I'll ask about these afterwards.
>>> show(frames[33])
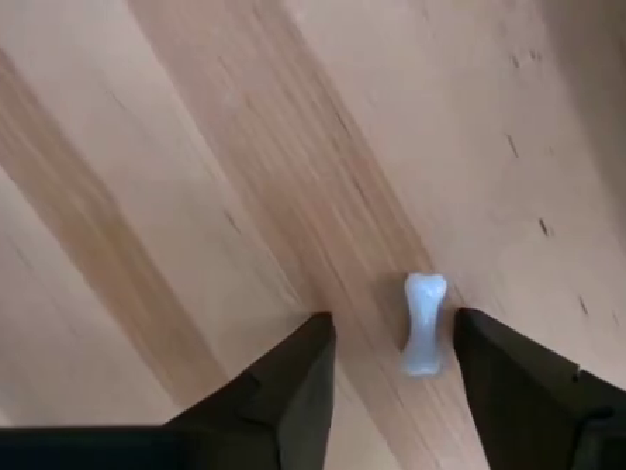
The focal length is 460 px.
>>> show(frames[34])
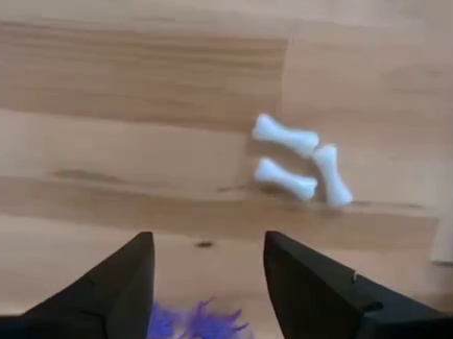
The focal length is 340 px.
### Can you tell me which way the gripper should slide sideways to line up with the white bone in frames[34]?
right

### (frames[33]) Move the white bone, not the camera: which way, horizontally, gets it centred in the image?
left

